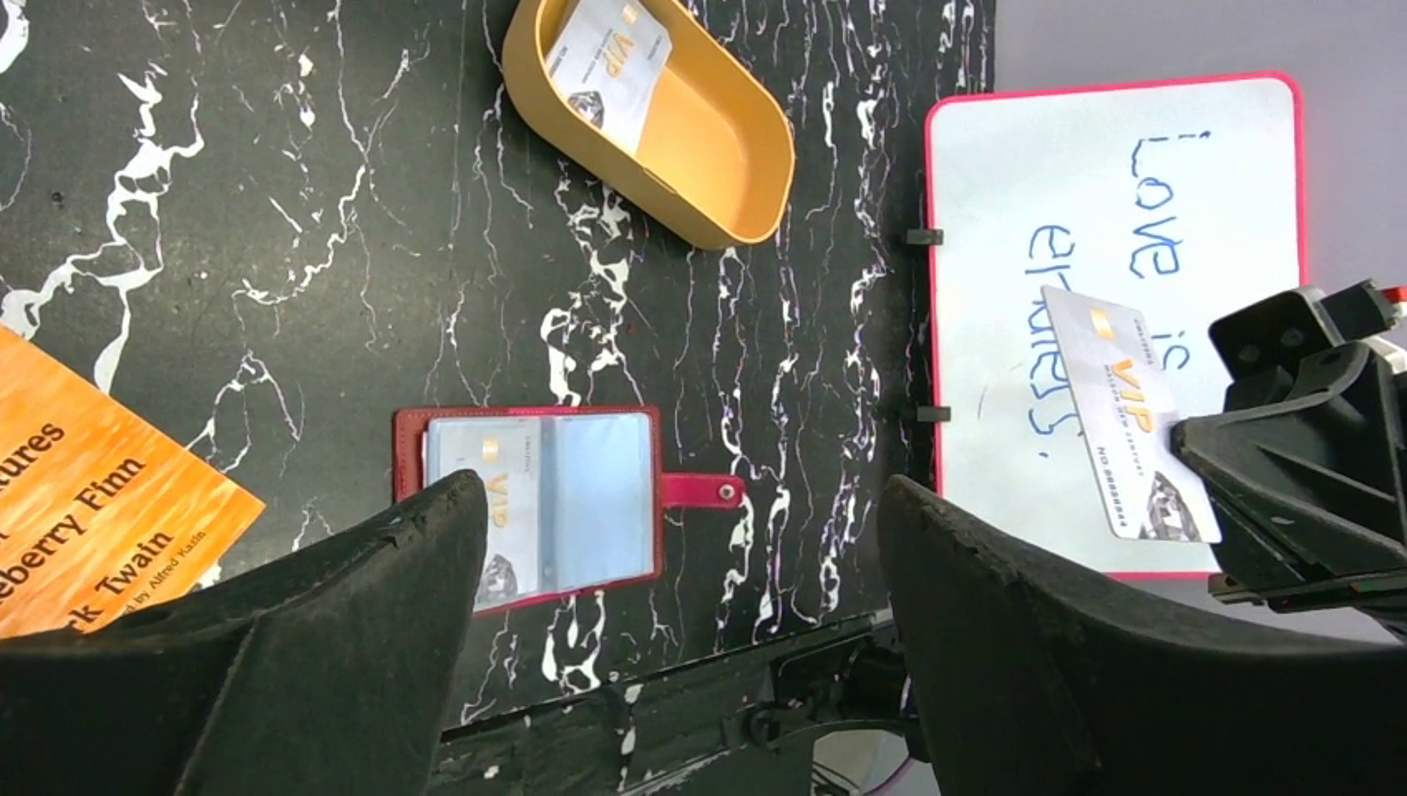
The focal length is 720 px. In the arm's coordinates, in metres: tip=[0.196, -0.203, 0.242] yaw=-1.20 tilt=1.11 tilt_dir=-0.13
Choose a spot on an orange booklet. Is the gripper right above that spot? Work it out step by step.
Orange booklet: pixel (125, 514)
Where the gripper would land: (322, 454)
Offset right in the image ≈ -0.072 m
Offset up in the image ≈ -0.018 m
Image right, in the arm's axes = (cos(yaw), sin(yaw)) = (cos(-1.20), sin(-1.20)) = (0.362, -0.932)
Image up, in the arm's axes = (-sin(yaw), cos(yaw)) = (0.932, 0.362)
Move = offset right × image right + offset up × image up = -0.072 × (0.362, -0.932) + (-0.018) × (0.932, 0.362) = (-0.043, 0.061) m
Goal = tip + move = (0.196, -0.203) + (-0.043, 0.061) = (0.153, -0.142) m
Distance to move = √((-0.043)² + 0.061²) = 0.075 m
Lined up (within 0.02 m)? 0.075 ≥ 0.02, so no
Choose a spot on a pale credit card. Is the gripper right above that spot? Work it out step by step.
Pale credit card: pixel (1150, 488)
Where the gripper would land: (322, 454)
Offset right in the image ≈ 0.151 m
Offset up in the image ≈ -0.006 m
Image right, in the arm's axes = (cos(yaw), sin(yaw)) = (cos(-1.20), sin(-1.20)) = (0.362, -0.932)
Image up, in the arm's axes = (-sin(yaw), cos(yaw)) = (0.932, 0.362)
Move = offset right × image right + offset up × image up = 0.151 × (0.362, -0.932) + (-0.006) × (0.932, 0.362) = (0.049, -0.143) m
Goal = tip + move = (0.196, -0.203) + (0.049, -0.143) = (0.245, -0.346) m
Distance to move = √(0.049² + (-0.143)²) = 0.151 m
Lined up (within 0.02 m)? 0.151 ≥ 0.02, so no
